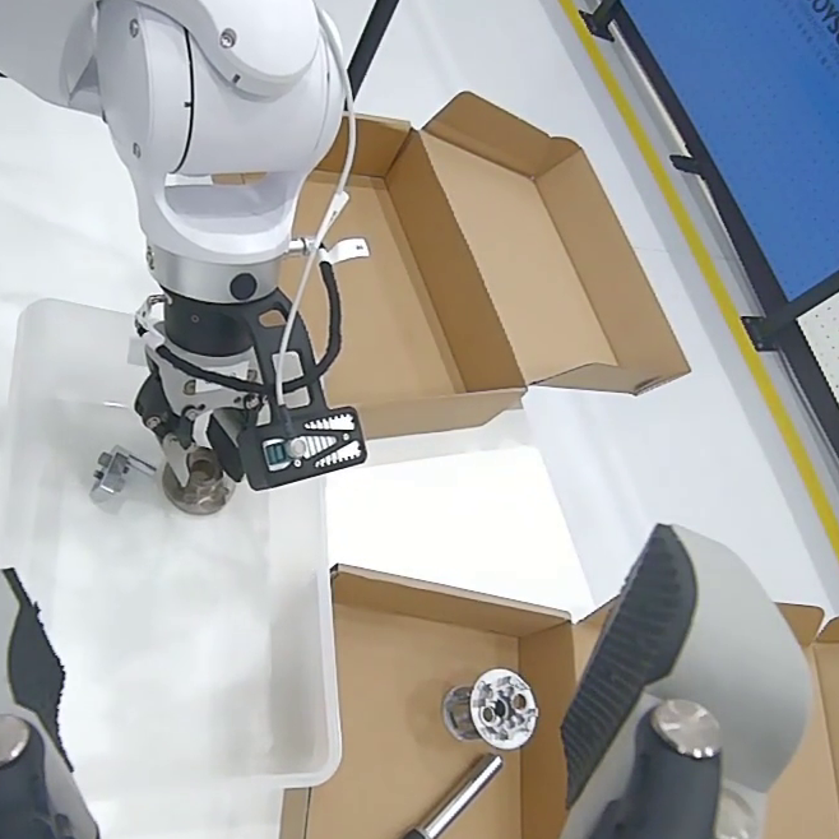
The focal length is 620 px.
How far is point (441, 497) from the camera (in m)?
0.57
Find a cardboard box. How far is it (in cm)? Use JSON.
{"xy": [501, 281], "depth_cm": 63.8}
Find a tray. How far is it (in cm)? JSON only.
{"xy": [189, 631], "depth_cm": 44.0}
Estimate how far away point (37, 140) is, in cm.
53.5
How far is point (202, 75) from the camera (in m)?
0.25
